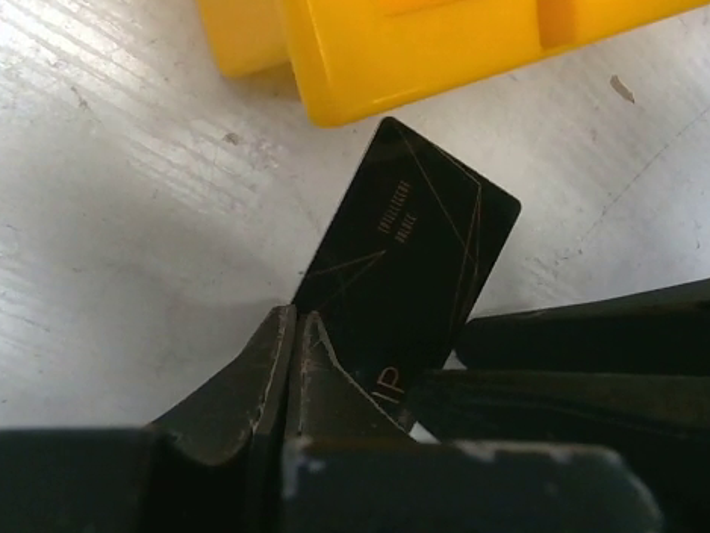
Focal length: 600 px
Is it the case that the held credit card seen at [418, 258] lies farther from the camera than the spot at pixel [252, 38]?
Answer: Yep.
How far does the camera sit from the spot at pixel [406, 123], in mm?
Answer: It's 158 mm away.
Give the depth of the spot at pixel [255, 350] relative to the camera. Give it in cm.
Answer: The spot at pixel [255, 350] sits about 11.3 cm away.
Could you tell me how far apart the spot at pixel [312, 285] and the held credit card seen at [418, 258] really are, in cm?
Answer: That's roughly 3.2 cm.
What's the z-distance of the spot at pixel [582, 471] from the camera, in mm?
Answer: It's roughly 34 mm from the lens.
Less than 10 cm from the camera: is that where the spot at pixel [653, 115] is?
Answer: Nope.
